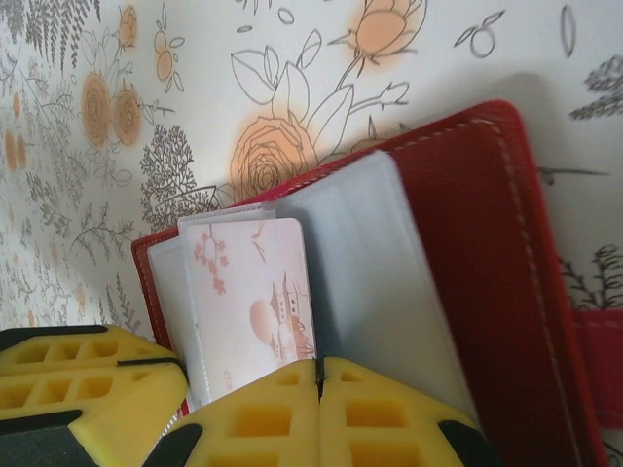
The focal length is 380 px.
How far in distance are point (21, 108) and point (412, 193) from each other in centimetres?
35.8

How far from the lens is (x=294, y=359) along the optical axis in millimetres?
99

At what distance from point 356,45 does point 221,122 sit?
0.06 meters

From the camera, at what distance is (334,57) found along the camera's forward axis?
0.10 m

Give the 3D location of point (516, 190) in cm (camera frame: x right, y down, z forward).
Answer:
(3.7, -0.8, 6.9)

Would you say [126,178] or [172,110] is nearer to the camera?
[172,110]

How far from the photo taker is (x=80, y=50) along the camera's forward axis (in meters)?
0.21

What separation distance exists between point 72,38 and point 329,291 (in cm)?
23.1

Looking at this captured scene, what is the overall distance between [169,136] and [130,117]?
3.8 centimetres

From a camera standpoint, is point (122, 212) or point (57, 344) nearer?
point (57, 344)

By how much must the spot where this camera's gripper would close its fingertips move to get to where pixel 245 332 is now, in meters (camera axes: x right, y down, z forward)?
(-0.021, -0.007, 0.017)

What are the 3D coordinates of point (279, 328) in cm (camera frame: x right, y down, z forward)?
(-0.9, 2.5, 9.9)

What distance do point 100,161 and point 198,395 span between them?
14.3 cm

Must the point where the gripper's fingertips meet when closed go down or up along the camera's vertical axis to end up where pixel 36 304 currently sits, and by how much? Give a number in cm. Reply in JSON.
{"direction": "down", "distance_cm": 3.1}

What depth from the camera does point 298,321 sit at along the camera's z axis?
0.307 ft

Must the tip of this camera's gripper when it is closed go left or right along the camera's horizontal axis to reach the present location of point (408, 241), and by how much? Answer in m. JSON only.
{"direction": "right", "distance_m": 0.018}

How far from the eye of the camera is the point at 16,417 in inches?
4.49

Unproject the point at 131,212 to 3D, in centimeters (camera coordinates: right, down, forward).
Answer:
(-9.3, -1.0, 19.2)

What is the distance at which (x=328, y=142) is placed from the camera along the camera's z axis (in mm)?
104

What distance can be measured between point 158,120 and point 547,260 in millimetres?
156

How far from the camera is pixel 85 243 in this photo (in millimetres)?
244

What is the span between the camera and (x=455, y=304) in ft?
0.26

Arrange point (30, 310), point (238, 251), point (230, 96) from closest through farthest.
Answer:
1. point (238, 251)
2. point (230, 96)
3. point (30, 310)

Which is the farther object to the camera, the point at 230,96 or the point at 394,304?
the point at 230,96

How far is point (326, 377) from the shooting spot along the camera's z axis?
80 millimetres

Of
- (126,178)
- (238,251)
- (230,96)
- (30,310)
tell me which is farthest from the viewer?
(30,310)

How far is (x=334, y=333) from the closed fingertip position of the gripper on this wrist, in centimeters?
1.2
